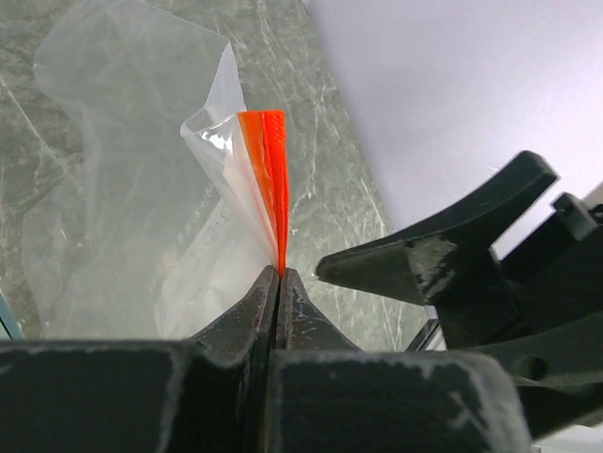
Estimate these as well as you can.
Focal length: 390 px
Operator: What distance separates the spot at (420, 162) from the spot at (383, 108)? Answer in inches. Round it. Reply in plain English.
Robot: approx 5 inches
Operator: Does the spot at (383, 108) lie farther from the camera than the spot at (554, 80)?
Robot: Yes.
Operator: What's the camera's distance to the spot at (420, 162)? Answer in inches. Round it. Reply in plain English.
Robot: Roughly 29 inches.
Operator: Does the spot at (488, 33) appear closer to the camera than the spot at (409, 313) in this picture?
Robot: Yes.
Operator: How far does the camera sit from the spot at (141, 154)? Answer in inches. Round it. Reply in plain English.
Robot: Looks like 17 inches.
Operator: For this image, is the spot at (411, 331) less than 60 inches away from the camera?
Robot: Yes.
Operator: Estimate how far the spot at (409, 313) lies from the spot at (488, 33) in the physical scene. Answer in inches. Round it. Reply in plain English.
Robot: My estimate is 19 inches.
